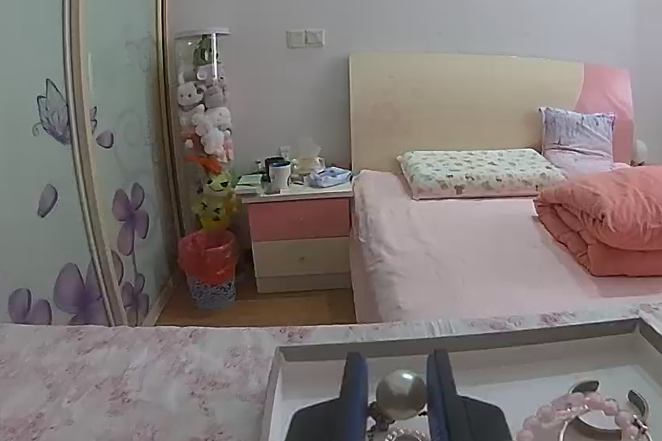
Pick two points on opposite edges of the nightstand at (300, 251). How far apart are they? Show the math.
Actual size: about 46.7 cm
Endpoints: (296, 184), (303, 290)
Size in the image = sqrt((303 - 296)^2 + (290 - 184)^2) = 106 px
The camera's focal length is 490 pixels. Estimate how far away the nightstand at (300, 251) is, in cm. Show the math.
Depth = focal length * actual size / size in the image = 490 * 46.7 / 106 = 215.9 cm
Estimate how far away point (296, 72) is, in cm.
211.0
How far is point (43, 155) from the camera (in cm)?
107.5
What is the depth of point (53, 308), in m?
1.110
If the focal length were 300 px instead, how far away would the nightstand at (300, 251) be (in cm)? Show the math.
Depth = focal length * actual size / size in the image = 300 * 46.7 / 106 = 132.2 cm
